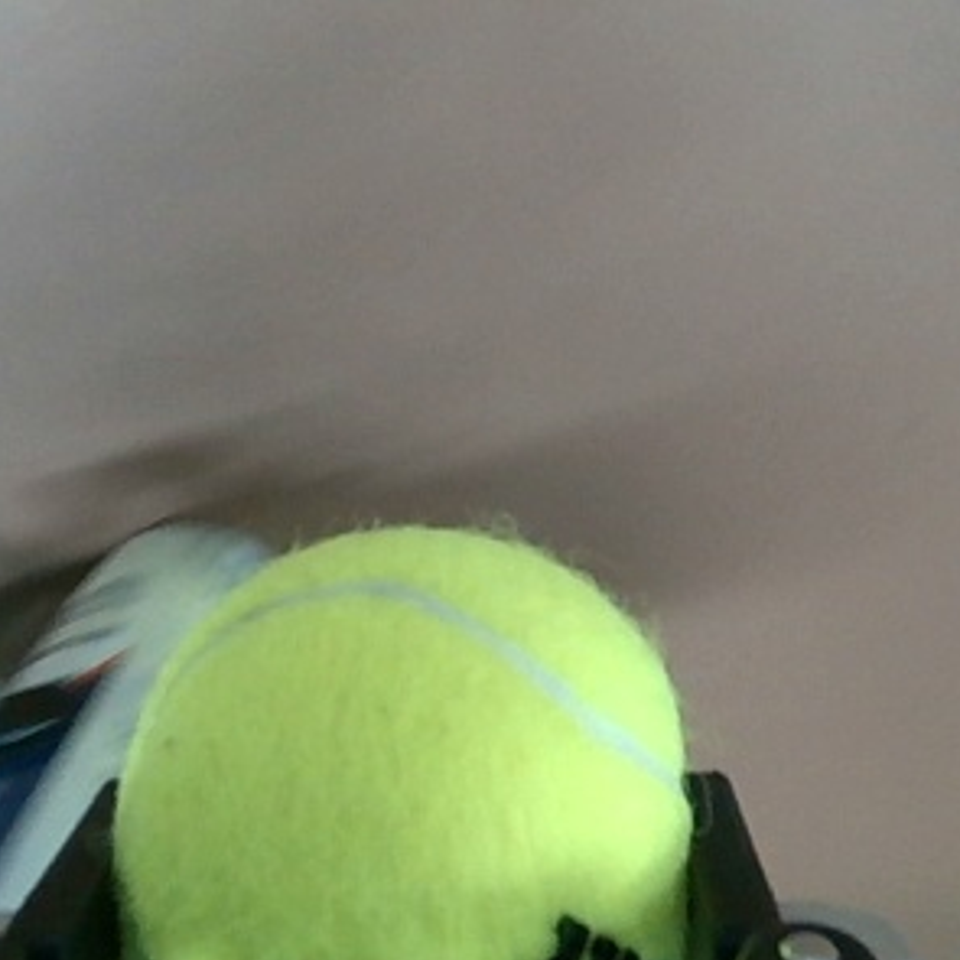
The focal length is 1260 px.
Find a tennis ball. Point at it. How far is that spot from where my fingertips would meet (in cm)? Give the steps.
Where the fingertips would meet: pixel (416, 824), depth ~ 16.4 cm
Tennis ball: pixel (401, 802), depth ~ 12.4 cm
Forward = object depth - fingertip depth = 12.4 - 16.4 = -4.0 cm
Right of the fingertips ~ 0.1 cm
Down from the fingertips ~ -1.7 cm
Straight-line distance = sqrt(forward**2 + right**2 + down**2) = sqrt((-4.0)**2 + 0.1**2 + (-1.7)**2) = 4.3 cm
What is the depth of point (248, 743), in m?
0.129
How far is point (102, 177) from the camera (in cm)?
38.3
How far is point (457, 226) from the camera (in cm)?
38.3
